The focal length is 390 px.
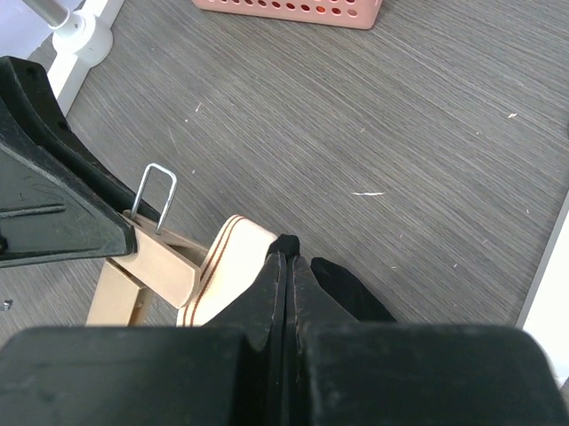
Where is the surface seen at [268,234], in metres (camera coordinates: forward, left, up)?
(0.163, 0.006, -0.009)

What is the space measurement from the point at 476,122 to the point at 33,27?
535 millimetres

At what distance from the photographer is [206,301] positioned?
164mm

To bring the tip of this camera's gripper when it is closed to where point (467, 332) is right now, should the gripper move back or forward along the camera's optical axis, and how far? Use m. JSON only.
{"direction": "back", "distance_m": 0.116}

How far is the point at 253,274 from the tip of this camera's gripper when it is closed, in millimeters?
17

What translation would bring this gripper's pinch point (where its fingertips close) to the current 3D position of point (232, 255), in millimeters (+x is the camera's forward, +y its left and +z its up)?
(15, 22, 2)

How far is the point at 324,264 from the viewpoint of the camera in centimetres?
29.3

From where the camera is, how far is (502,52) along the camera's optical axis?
0.30 metres

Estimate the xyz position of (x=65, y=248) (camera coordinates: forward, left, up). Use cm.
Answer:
(17.6, 10.0, -1.6)

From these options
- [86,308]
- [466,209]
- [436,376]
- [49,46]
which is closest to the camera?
[436,376]

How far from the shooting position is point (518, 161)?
27.7cm

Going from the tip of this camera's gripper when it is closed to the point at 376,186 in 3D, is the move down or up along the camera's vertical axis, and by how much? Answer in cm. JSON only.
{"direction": "up", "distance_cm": 4.1}

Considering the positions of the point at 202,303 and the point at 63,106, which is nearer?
the point at 202,303

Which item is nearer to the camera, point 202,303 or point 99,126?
point 202,303

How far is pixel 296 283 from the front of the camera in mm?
108

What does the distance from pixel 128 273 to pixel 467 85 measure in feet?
0.93

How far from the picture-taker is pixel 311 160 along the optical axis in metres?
0.33

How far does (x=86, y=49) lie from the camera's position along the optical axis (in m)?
0.41

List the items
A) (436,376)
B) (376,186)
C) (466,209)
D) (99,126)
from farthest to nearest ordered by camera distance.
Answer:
(99,126) > (376,186) > (466,209) > (436,376)

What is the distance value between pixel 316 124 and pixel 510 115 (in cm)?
15.2

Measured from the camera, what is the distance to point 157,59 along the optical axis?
1.347 feet

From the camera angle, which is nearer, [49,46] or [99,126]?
[99,126]

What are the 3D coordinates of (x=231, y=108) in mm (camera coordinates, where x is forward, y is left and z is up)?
(365, 50, 98)

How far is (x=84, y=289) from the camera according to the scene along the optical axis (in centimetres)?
35.6

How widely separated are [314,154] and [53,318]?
0.927 feet

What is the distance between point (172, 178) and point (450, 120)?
248mm

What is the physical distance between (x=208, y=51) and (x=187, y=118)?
7.6cm
